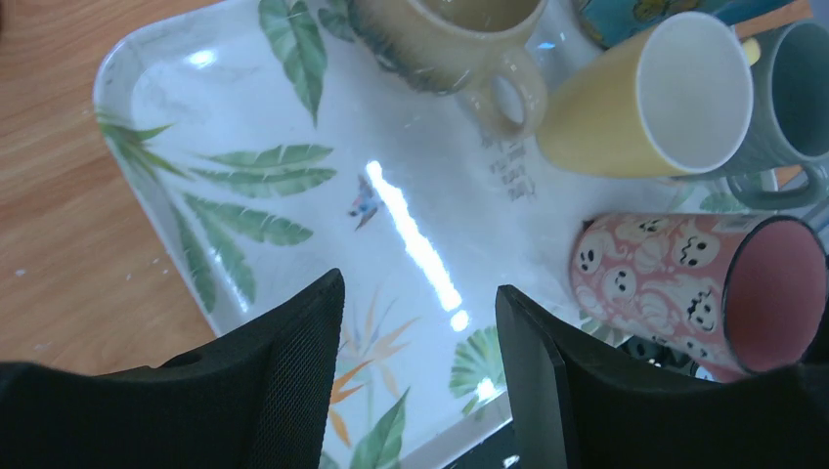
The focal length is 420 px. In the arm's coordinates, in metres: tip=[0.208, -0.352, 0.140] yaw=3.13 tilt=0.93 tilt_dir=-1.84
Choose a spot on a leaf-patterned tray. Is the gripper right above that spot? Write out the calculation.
Leaf-patterned tray: pixel (306, 170)
Going straight down, the gripper lands at: (357, 269)
Offset right in the picture ≈ -0.033 m
Offset up in the picture ≈ 0.060 m
Picture right, in the arm's axes = (cos(yaw), sin(yaw)) = (cos(3.13), sin(3.13)) = (-1.000, 0.012)
Picture up, in the arm's axes = (-sin(yaw), cos(yaw)) = (-0.012, -1.000)
Move = offset right * picture right + offset up * picture up = -0.033 * (-1.000, 0.012) + 0.060 * (-0.012, -1.000) = (0.032, -0.060) m
New position = tip + move = (0.208, -0.352) + (0.032, -0.060) = (0.240, -0.412) m
Distance to move = sqrt(0.032^2 + (-0.060)^2) = 0.068 m
Lined up (within 0.02 m)? 0.068 >= 0.02, so no
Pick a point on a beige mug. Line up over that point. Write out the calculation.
Beige mug: pixel (447, 43)
Going straight down, the gripper lands at: (357, 269)
Offset right in the picture ≈ 0.023 m
Offset up in the picture ≈ 0.108 m
Picture right, in the arm's axes = (cos(yaw), sin(yaw)) = (cos(3.13), sin(3.13)) = (-1.000, 0.012)
Picture up, in the arm's axes = (-sin(yaw), cos(yaw)) = (-0.012, -1.000)
Move = offset right * picture right + offset up * picture up = 0.023 * (-1.000, 0.012) + 0.108 * (-0.012, -1.000) = (-0.024, -0.108) m
New position = tip + move = (0.208, -0.352) + (-0.024, -0.108) = (0.184, -0.460) m
Distance to move = sqrt((-0.024)^2 + (-0.108)^2) = 0.111 m
Already lined up (within 0.02 m)? 0.111 >= 0.02, so no
